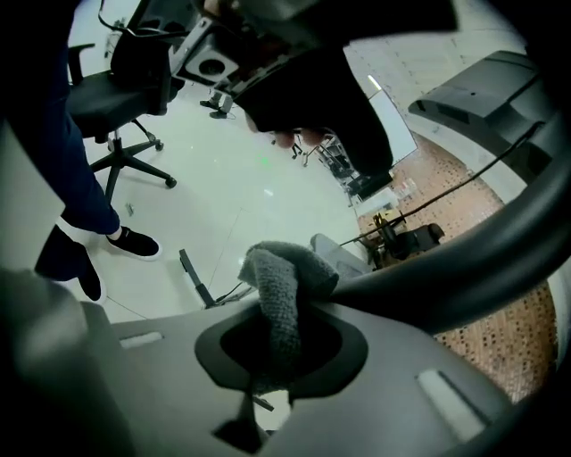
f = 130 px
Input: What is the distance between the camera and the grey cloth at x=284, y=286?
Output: Roughly 87 mm.
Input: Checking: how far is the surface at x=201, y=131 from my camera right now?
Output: The camera is 1120 mm from the surface at x=201, y=131.
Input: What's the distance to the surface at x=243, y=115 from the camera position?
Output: Roughly 1882 mm from the viewpoint.
